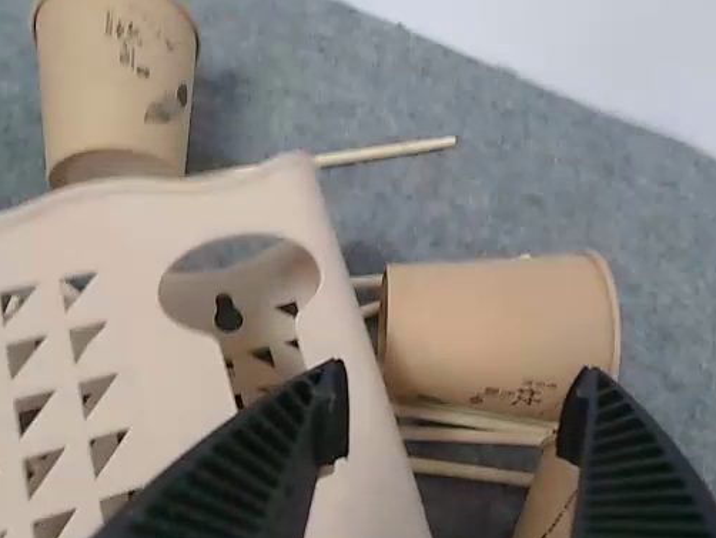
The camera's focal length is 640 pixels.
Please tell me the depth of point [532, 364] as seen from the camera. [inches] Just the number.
9.6
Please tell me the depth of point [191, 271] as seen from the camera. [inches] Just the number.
11.5
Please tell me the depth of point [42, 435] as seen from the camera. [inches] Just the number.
7.0
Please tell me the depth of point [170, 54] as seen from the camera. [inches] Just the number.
10.9
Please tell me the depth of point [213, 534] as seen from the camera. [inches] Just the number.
3.4
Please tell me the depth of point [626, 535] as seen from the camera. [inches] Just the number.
3.2
